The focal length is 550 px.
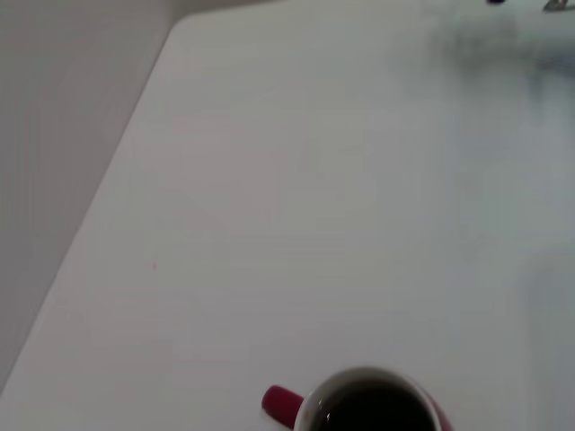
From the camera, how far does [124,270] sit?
0.527 meters

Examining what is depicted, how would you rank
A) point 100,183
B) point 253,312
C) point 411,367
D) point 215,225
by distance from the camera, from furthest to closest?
1. point 100,183
2. point 215,225
3. point 253,312
4. point 411,367

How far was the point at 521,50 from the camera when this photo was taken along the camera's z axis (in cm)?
53.9

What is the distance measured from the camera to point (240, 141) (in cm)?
58.4

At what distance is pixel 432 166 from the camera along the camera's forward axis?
1.605 feet

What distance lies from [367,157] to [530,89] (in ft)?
0.523

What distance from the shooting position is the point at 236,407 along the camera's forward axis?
41.4 cm

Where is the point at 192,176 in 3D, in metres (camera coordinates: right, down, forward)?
(-0.093, -0.044, 0.575)

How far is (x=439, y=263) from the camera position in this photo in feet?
1.418

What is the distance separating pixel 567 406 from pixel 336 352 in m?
0.155

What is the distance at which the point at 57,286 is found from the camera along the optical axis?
53.9 cm

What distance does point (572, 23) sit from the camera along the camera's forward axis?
0.539 m

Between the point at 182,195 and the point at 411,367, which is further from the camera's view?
the point at 182,195

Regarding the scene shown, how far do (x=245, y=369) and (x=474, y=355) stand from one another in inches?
6.70

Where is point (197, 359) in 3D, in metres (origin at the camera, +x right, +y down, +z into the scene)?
(-0.069, 0.116, 0.448)

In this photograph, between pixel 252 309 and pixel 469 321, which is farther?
pixel 252 309

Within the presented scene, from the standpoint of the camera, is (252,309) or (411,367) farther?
(252,309)

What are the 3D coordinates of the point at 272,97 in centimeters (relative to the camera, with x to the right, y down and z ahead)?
(-1.0, -13.4, 61.0)

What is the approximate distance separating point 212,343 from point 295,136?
0.230 m

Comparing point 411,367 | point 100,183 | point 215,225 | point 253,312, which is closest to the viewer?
point 411,367

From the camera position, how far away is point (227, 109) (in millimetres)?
621

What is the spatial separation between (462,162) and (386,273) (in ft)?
0.414

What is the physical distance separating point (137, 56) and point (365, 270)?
1.359 ft
